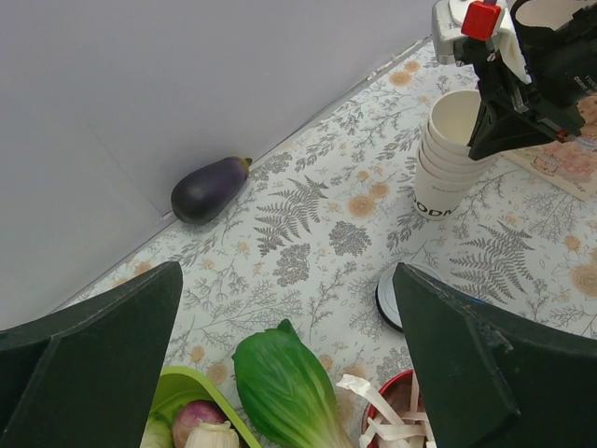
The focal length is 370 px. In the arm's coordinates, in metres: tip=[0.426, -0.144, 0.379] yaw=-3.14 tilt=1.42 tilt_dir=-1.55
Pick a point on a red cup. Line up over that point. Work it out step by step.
Red cup: at (403, 378)
Where the gripper would land: (325, 383)
Offset right in the image ≈ 0.072 m
Offset up in the image ≈ -0.010 m
Image right, in the arm's axes = (cos(yaw), sin(yaw)) = (cos(-3.14), sin(-3.14)) = (-1.000, -0.002)
Image up, in the arm's axes = (-sin(yaw), cos(yaw)) = (0.002, -1.000)
Move = offset right × image right + offset up × image up = 0.072 × (-1.000, -0.002) + (-0.010) × (0.002, -1.000) = (-0.072, 0.010) m
Goal = tip + move = (0.426, -0.144) + (-0.072, 0.010) = (0.354, -0.134) m
Distance to move = √((-0.072)² + 0.010²) = 0.073 m
Lined up already (within 0.02 m)? 0.073 ≥ 0.02, so no
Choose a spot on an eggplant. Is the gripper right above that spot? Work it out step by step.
Eggplant: at (203, 193)
Where the gripper would land: (325, 383)
Offset right in the image ≈ -0.169 m
Offset up in the image ≈ 0.260 m
Image right, in the arm's axes = (cos(yaw), sin(yaw)) = (cos(-3.14), sin(-3.14)) = (-1.000, -0.002)
Image up, in the arm's axes = (-sin(yaw), cos(yaw)) = (0.002, -1.000)
Move = offset right × image right + offset up × image up = -0.169 × (-1.000, -0.002) + 0.260 × (0.002, -1.000) = (0.170, -0.260) m
Goal = tip + move = (0.426, -0.144) + (0.170, -0.260) = (0.596, -0.404) m
Distance to move = √(0.170² + (-0.260)²) = 0.311 m
Lined up (within 0.02 m)? 0.311 ≥ 0.02, so no
